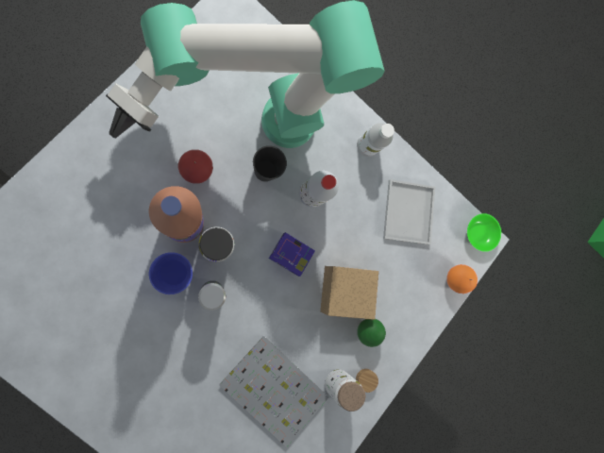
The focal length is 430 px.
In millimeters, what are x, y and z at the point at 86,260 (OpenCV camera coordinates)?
(-465, 72, 930)

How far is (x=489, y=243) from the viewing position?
3.658ft

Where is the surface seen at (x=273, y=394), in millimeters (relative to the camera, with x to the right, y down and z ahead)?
(-65, 379, 976)

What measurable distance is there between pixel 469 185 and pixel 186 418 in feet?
5.34

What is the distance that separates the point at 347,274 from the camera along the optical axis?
3.169ft

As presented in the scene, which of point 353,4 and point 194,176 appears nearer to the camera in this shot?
point 353,4

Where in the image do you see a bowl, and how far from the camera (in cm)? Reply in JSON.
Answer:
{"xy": [484, 232], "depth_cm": 112.4}

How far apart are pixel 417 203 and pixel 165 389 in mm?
737

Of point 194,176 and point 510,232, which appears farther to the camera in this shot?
point 510,232

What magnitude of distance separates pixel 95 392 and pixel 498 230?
3.351 ft

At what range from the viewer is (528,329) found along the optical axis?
203.2 cm

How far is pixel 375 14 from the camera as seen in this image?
79.00 inches

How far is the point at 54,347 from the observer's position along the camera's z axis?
903mm

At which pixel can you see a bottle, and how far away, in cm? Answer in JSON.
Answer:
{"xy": [318, 189], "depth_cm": 91.3}

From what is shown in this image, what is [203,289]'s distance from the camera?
84.4 cm

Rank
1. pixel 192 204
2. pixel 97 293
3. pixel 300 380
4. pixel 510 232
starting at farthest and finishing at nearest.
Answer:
pixel 510 232 → pixel 300 380 → pixel 97 293 → pixel 192 204

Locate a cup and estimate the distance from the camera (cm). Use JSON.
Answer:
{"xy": [170, 273], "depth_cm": 95.8}

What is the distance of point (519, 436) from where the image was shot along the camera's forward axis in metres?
1.98

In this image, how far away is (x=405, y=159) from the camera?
1.10 metres

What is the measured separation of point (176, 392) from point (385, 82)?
63.21 inches
